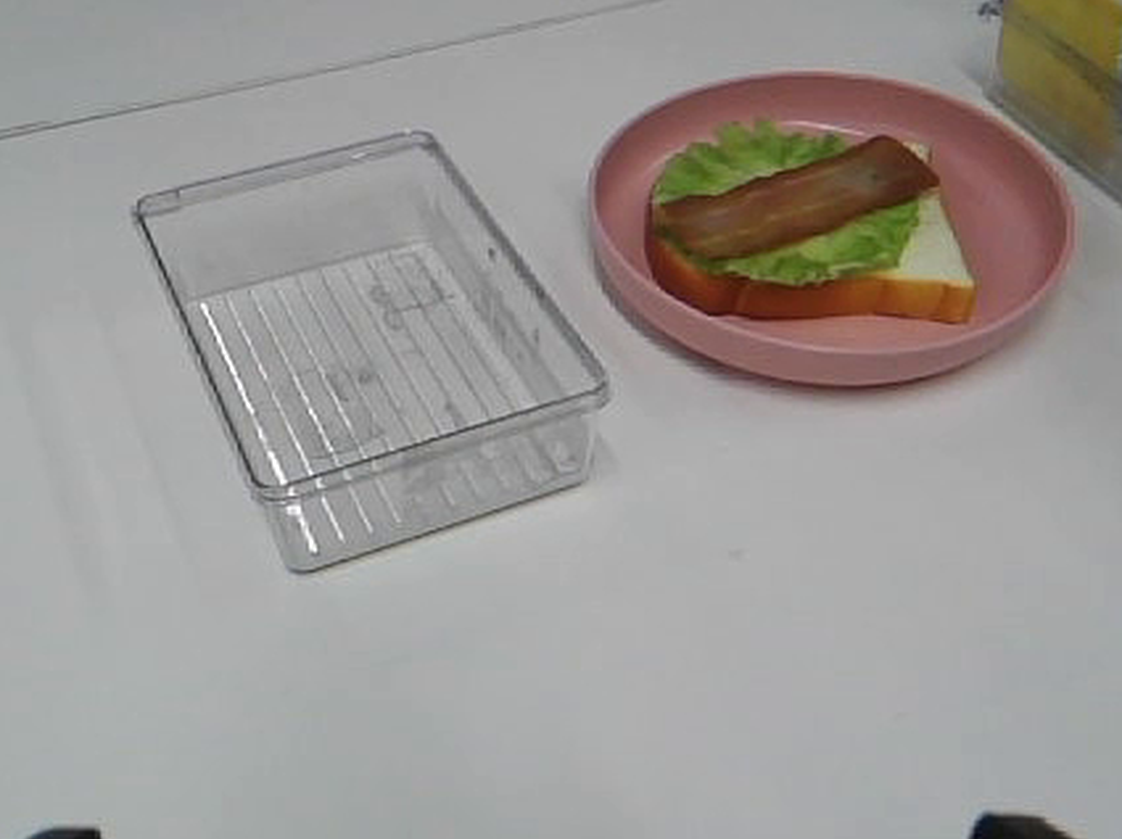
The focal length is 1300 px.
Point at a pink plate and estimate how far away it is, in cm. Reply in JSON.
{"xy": [1004, 199], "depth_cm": 59.4}
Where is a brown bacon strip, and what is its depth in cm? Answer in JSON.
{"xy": [769, 212], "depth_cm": 56.2}
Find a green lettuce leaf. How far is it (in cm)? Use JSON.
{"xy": [740, 154], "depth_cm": 60.0}
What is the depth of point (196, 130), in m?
0.665
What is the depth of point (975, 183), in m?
0.605
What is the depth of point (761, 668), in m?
0.444
